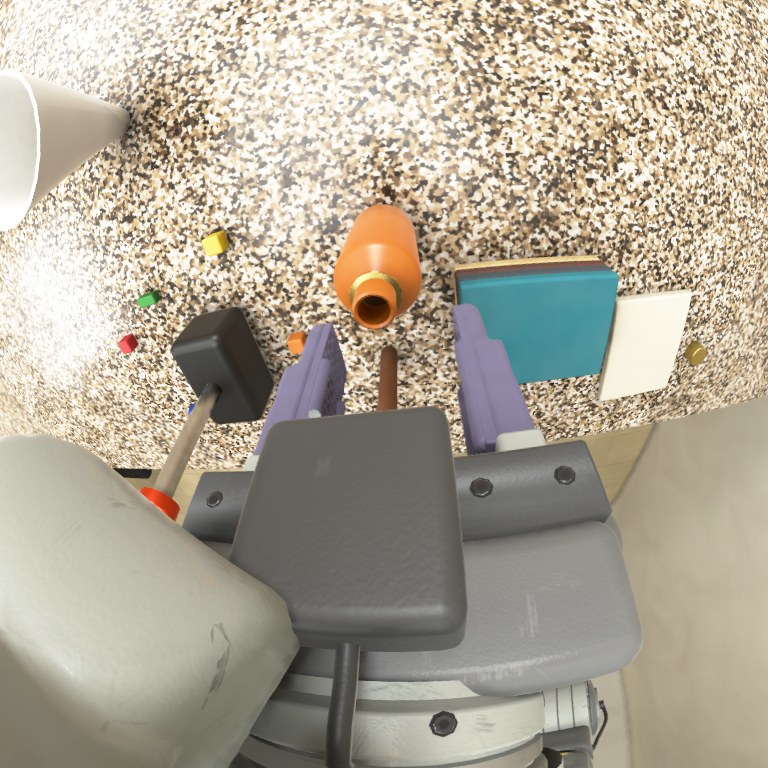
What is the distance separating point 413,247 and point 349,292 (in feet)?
0.165

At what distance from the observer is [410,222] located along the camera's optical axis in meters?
0.236

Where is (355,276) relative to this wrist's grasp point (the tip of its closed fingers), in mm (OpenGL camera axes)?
(-20, 34, -14)

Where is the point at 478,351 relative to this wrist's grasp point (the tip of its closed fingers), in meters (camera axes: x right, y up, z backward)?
(0.026, -0.009, 0.042)

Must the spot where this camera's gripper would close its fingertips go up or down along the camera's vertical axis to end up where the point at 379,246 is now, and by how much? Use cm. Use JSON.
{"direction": "up", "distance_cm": 4.9}

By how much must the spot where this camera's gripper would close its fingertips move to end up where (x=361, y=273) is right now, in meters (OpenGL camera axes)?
(-0.017, 0.035, -0.012)

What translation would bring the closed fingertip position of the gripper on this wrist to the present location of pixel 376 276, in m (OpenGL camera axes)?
(-0.009, 0.032, -0.007)

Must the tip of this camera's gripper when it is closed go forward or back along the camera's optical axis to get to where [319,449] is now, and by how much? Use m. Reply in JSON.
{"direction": "back", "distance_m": 0.104}

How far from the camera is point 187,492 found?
2345mm

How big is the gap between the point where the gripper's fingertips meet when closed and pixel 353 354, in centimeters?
18.1

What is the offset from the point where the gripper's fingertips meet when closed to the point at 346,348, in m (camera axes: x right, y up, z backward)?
(-0.041, 0.014, -0.173)

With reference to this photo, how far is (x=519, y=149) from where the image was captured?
0.206 m

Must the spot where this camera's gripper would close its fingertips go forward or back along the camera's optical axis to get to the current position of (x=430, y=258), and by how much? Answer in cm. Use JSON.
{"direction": "forward", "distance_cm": 11.2}

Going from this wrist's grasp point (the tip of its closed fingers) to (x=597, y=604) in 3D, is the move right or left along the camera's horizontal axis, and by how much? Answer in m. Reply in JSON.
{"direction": "right", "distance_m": 0.029}

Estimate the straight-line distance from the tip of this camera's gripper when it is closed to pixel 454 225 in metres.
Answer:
0.147

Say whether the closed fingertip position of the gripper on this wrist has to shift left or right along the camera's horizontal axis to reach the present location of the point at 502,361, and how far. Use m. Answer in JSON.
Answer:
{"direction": "right", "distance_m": 0.033}

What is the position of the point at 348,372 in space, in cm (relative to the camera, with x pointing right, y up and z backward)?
(-3.5, 1.1, -34.8)

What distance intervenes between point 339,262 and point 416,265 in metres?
0.040

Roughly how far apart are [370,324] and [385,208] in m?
0.114

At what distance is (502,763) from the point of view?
2.8 centimetres
